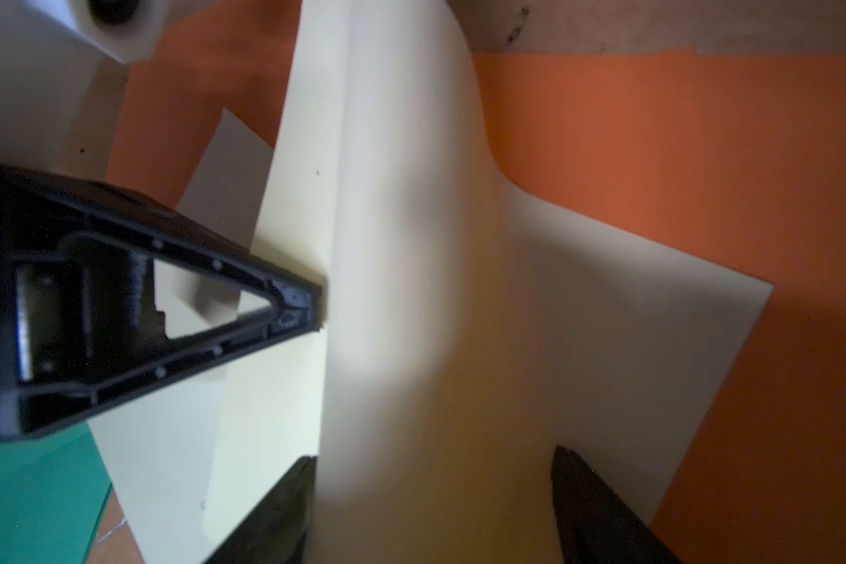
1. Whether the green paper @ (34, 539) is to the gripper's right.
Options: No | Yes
No
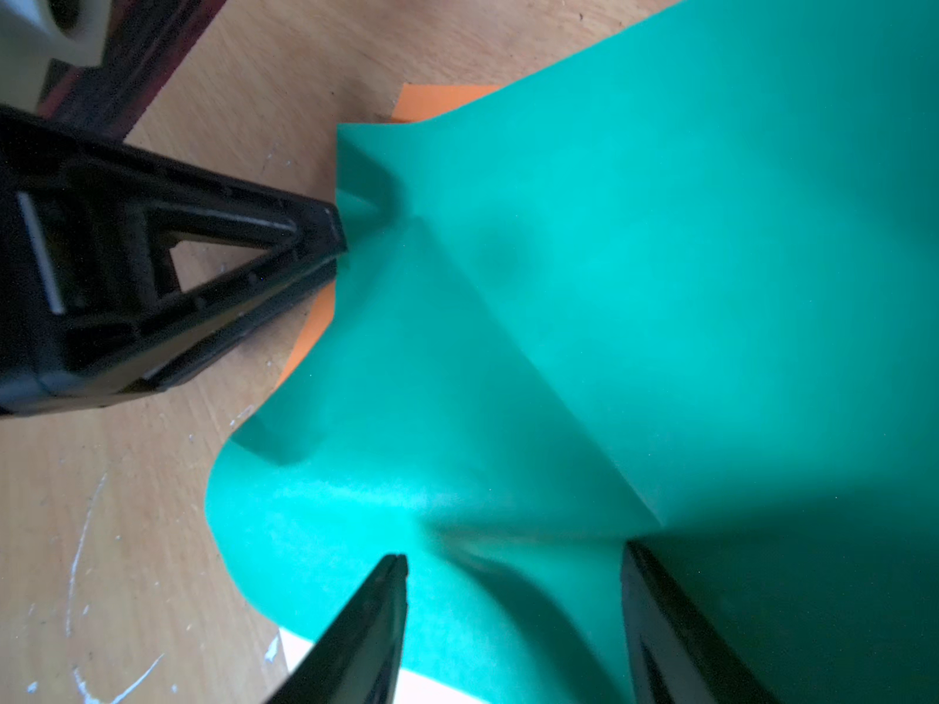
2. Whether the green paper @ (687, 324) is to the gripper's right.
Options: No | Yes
Yes
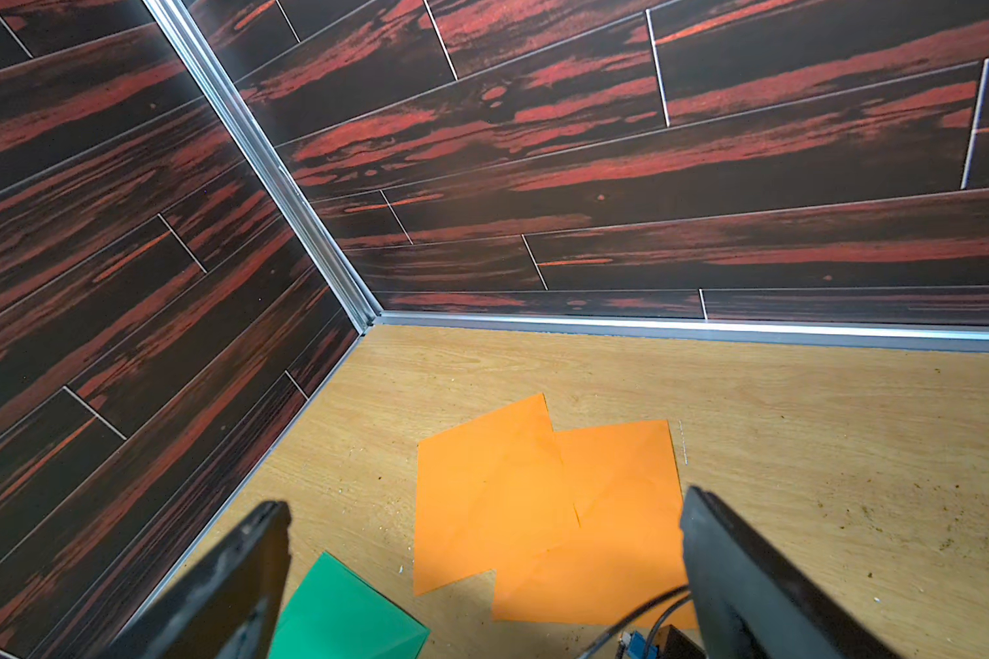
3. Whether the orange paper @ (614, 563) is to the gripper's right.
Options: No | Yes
Yes
